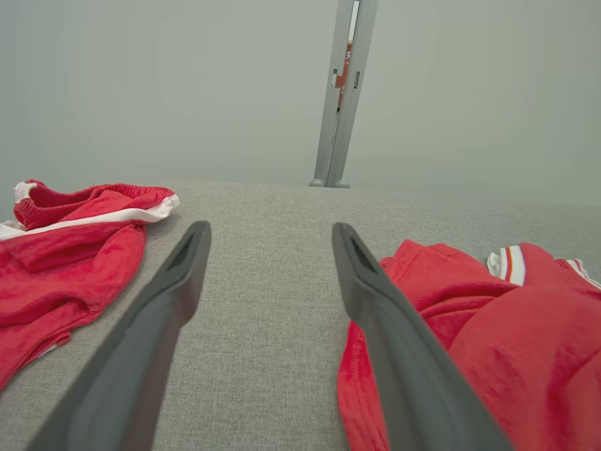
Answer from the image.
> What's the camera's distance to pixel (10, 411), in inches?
6.1 inches.
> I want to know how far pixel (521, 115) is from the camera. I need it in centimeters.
76.5 centimeters.
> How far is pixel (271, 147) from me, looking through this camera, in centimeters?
72.8 centimeters.
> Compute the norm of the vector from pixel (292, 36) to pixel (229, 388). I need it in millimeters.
642 millimeters.
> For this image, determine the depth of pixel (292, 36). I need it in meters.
0.608 meters.
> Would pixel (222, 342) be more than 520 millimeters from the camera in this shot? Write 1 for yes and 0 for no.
0
